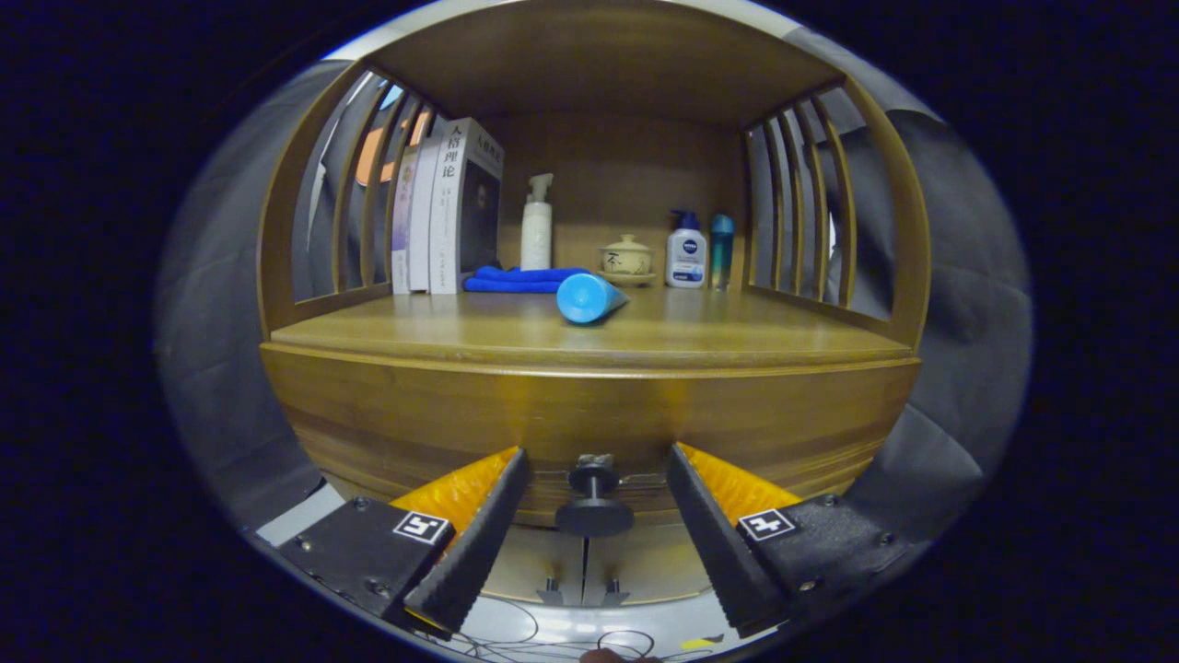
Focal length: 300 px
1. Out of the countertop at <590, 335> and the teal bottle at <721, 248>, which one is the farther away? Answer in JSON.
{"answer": "teal bottle"}
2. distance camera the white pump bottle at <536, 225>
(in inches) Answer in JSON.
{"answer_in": 15.6}
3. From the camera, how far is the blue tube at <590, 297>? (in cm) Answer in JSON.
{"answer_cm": 17.1}
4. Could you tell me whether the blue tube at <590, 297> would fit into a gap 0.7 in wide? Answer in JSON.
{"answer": false}
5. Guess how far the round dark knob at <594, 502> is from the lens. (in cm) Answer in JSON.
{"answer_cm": 10.3}
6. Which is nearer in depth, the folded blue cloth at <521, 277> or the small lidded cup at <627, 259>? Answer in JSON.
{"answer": "folded blue cloth"}
